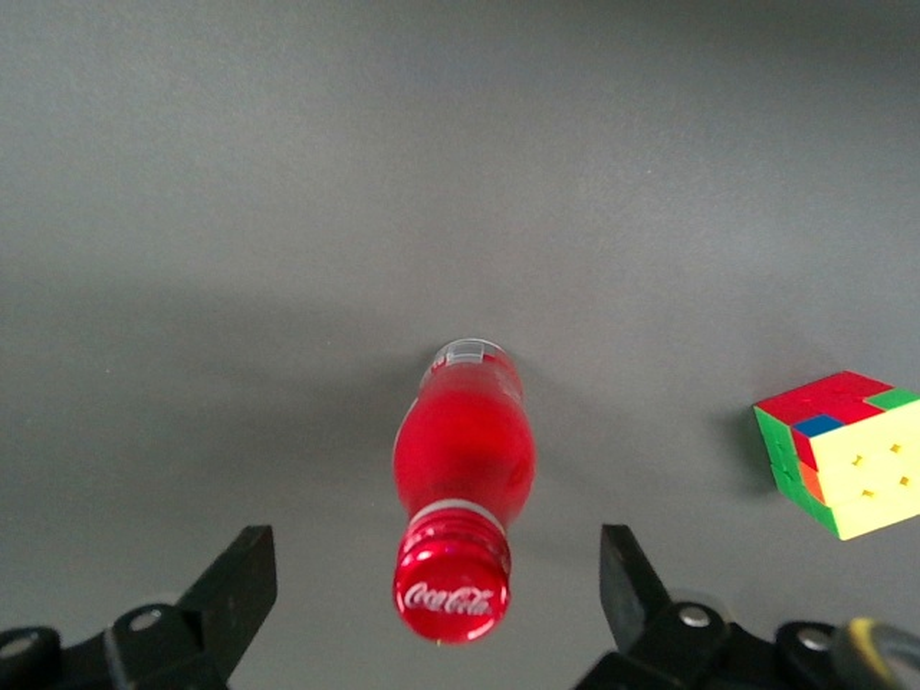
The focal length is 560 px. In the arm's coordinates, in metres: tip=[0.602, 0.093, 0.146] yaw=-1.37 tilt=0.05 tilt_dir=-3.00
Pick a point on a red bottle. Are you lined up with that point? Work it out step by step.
Red bottle: at (465, 456)
Going straight down, the gripper lands at: (432, 535)
Offset right in the image ≈ 0.009 m
Offset up in the image ≈ 0.015 m
Image right, in the arm's axes = (cos(yaw), sin(yaw)) = (cos(-1.37), sin(-1.37)) = (0.199, -0.980)
Image up, in the arm's axes = (-sin(yaw), cos(yaw)) = (0.980, 0.199)
Move = offset right × image right + offset up × image up = 0.009 × (0.199, -0.980) + 0.015 × (0.980, 0.199) = (0.016, -0.006) m
Goal = tip + move = (0.602, 0.093) + (0.016, -0.006) = (0.618, 0.087) m
Distance to move = √(0.016² + (-0.006)²) = 0.017 m
Lined up (within 0.02 m)? 0.017 < 0.02, so yes
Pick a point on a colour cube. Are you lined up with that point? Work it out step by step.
Colour cube: at (841, 434)
Going straight down, the gripper lands at: (432, 535)
Offset right in the image ≈ 0.185 m
Offset up in the image ≈ -0.011 m, after correcting for the viewing angle (in raw pixels, the point is above the landing spot)
Image right, in the arm's axes = (cos(yaw), sin(yaw)) = (cos(-1.37), sin(-1.37)) = (0.199, -0.980)
Image up, in the arm's axes = (-sin(yaw), cos(yaw)) = (0.980, 0.199)
Move = offset right × image right + offset up × image up = 0.185 × (0.199, -0.980) + (-0.011) × (0.980, 0.199) = (0.026, -0.183) m
Goal = tip + move = (0.602, 0.093) + (0.026, -0.183) = (0.628, -0.090) m
Distance to move = √(0.026² + (-0.183)²) = 0.185 m
Lined up (within 0.02 m)? 0.185 ≥ 0.02, so no
